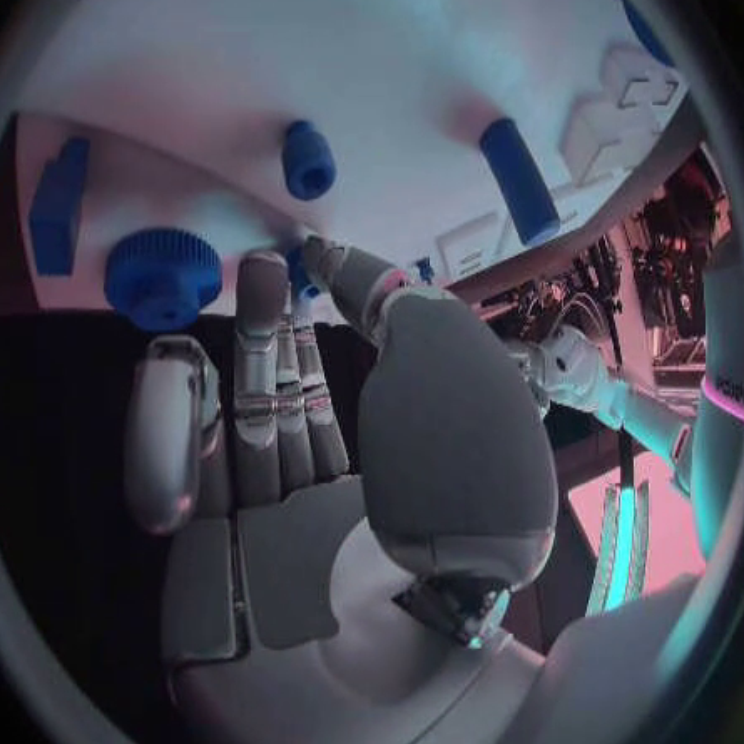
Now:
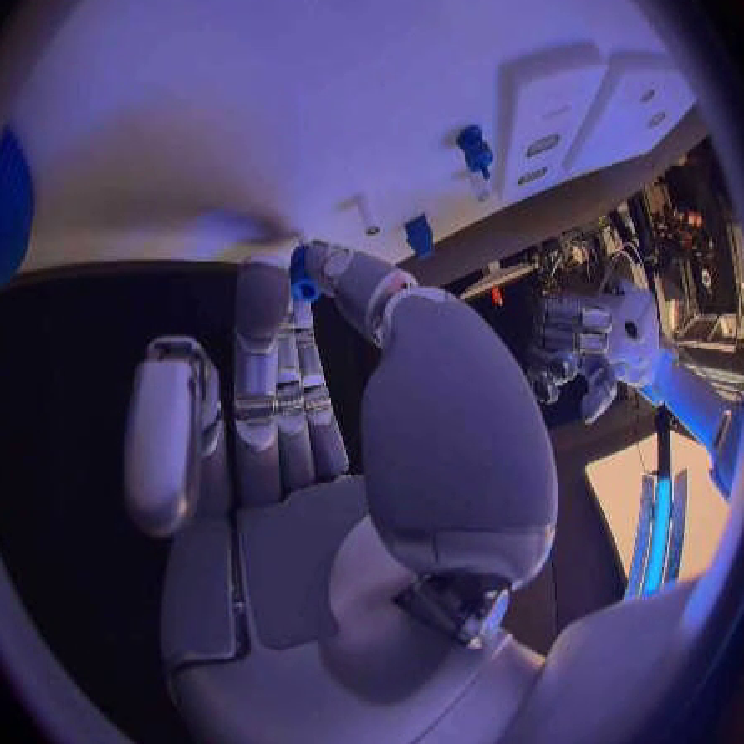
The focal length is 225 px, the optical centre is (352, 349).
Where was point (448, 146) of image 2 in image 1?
[411, 266]
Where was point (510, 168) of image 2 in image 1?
[452, 269]
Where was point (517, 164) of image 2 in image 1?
[456, 267]
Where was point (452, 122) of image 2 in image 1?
[412, 259]
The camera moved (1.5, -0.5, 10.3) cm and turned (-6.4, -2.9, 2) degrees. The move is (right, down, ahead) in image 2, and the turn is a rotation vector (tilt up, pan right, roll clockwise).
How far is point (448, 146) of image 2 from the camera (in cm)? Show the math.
Same point in image 1: (411, 266)
Lens distortion: too large to triangulate
Depth by eye ≈ 9.1 cm
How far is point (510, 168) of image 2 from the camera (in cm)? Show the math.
Same point in image 1: (452, 269)
Lens distortion: too large to triangulate
Depth by eye ≈ 10.3 cm
